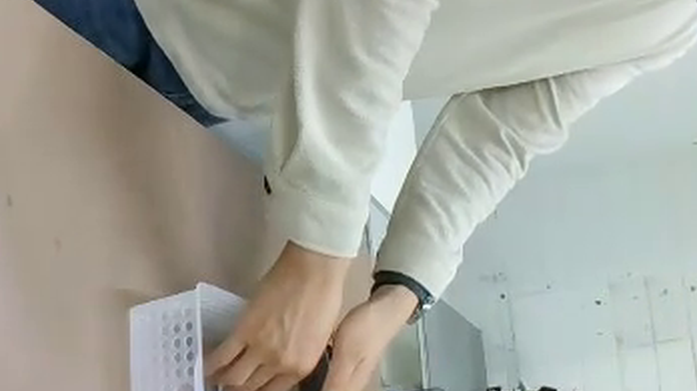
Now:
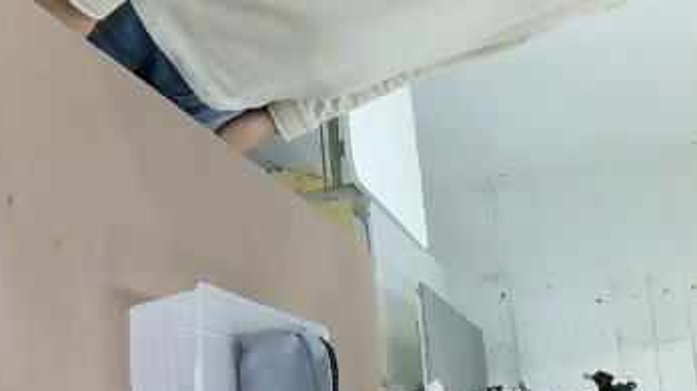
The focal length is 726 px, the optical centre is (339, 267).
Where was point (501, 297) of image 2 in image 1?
[501, 298]
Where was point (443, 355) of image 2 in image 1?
[442, 356]
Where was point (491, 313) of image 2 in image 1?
[491, 314]
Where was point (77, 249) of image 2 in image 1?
[77, 250]
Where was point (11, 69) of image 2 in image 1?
[11, 70]
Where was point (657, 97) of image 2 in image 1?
[657, 98]
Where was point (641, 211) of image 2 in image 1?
[641, 212]
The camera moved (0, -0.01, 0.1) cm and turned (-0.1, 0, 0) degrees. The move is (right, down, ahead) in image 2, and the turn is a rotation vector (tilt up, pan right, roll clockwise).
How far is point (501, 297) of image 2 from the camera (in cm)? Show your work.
Same point in image 1: (501, 298)
Lens distortion: small
With the camera's turn undone = (501, 298) rotated by (0.1, 0, 0) degrees = (501, 297)
Parallax in x = 501 − 501 = 0 px, too small to triangulate
Depth by eye ≈ 354.8 cm
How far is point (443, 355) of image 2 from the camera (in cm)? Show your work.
Same point in image 1: (442, 356)
Lens distortion: small
With the camera's turn undone = (442, 356) rotated by (0.1, 0, 0) degrees = (442, 355)
Parallax in x = 442 − 443 = -1 px, too small to triangulate
Depth by eye ≈ 219.5 cm
